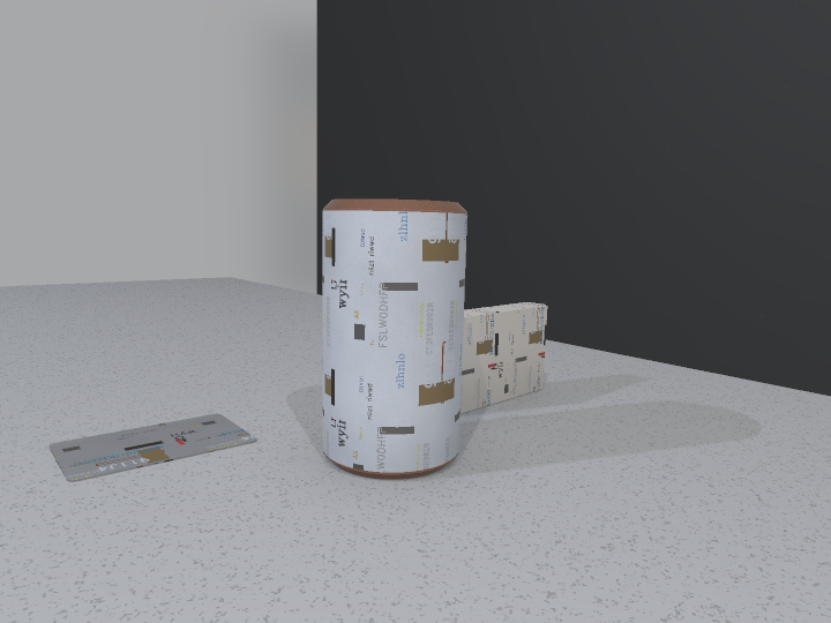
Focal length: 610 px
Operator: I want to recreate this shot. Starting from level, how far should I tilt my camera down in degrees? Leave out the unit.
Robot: 8
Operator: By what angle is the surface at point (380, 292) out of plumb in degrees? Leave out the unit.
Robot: 0
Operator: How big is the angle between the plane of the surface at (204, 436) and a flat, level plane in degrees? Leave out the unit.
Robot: 0
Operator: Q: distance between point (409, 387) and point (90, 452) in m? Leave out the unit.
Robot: 0.16
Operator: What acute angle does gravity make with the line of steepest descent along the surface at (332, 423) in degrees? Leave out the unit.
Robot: 0
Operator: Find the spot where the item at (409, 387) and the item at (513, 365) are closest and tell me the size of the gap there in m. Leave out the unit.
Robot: 0.04
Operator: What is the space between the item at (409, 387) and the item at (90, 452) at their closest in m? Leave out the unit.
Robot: 0.04
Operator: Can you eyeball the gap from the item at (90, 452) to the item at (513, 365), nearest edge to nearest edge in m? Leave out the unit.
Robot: 0.11
